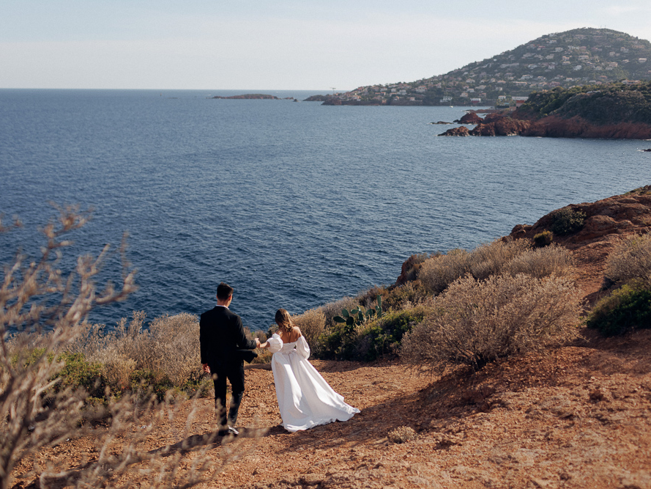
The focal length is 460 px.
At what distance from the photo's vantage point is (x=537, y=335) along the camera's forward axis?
21.7 feet

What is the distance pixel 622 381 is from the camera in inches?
216

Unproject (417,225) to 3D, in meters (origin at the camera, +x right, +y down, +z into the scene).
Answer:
(7.12, -1.47, 35.69)

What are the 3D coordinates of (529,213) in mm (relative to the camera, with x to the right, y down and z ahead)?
(16445, -2478, 37214)

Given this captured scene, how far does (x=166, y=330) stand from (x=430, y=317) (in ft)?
23.4

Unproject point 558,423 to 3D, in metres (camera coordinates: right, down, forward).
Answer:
(2.52, 1.93, 5.00)

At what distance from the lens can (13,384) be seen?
2.51m

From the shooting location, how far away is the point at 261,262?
2883cm

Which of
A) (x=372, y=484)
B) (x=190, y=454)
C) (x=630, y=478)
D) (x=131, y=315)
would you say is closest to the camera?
(x=630, y=478)

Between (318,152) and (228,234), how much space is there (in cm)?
4194

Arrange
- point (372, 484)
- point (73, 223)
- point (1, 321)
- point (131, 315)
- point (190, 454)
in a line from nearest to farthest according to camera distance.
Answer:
point (1, 321) → point (73, 223) → point (372, 484) → point (190, 454) → point (131, 315)

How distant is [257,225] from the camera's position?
3605 centimetres

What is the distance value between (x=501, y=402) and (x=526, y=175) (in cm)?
5164

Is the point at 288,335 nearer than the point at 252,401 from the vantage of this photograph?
Yes

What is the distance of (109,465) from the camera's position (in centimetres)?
550

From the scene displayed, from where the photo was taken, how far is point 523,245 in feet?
49.3

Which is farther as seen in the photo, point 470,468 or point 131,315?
point 131,315

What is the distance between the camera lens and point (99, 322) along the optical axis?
2176 centimetres

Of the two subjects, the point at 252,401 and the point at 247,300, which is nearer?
the point at 252,401

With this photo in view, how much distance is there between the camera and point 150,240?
32.0m

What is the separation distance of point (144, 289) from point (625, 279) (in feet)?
72.3

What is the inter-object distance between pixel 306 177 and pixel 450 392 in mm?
48590

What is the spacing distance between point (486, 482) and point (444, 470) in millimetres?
446
